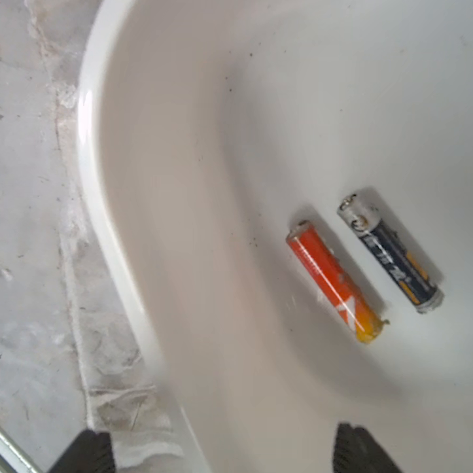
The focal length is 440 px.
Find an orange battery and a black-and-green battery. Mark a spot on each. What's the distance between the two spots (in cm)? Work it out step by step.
Orange battery: at (341, 291), depth ≈ 15.0 cm
Black-and-green battery: at (358, 212), depth ≈ 14.6 cm
Offset in the image plane ≈ 2.6 cm
Depth offset = 15.0 − 14.6 = 0.4 cm
Straight-line distance = √(offset in the image plane² + depth offset²) = √(2.6² + 0.4²) = 2.6 cm
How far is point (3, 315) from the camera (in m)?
0.193
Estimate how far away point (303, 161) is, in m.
0.147
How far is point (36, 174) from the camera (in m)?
0.172
